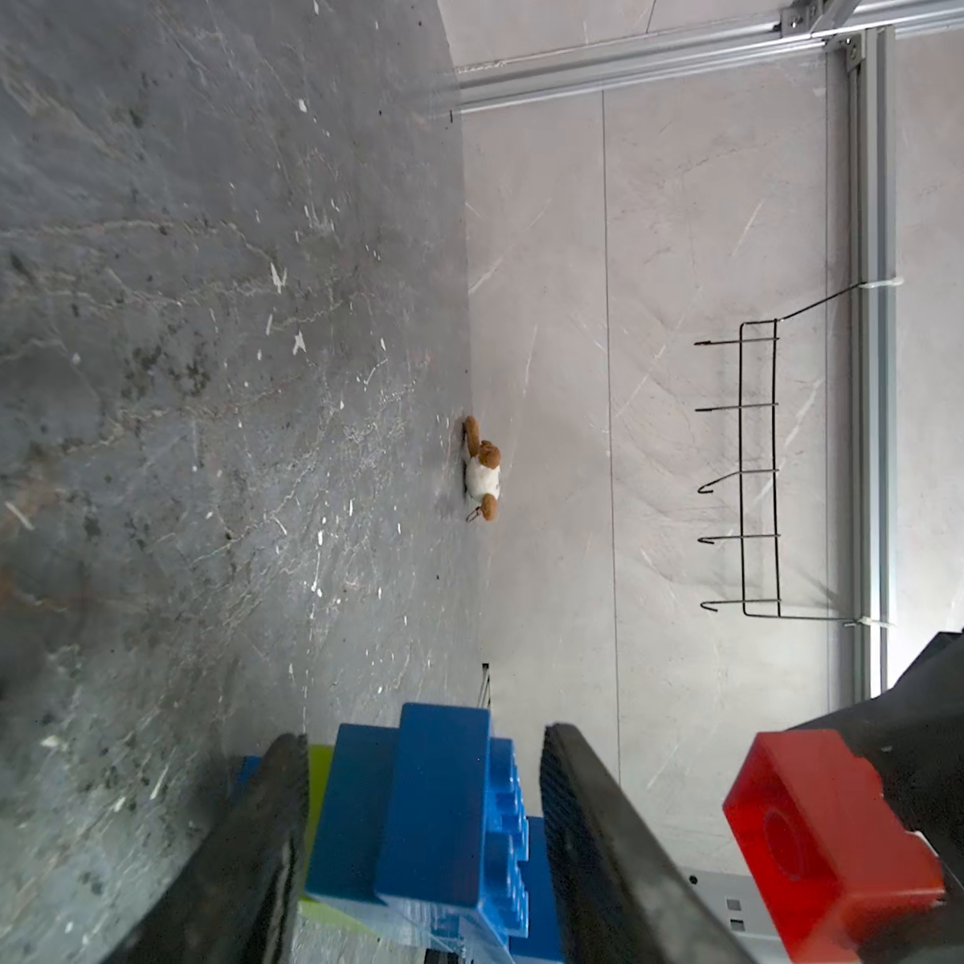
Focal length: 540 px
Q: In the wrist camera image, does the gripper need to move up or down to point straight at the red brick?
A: down
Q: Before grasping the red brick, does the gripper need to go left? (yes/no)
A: no
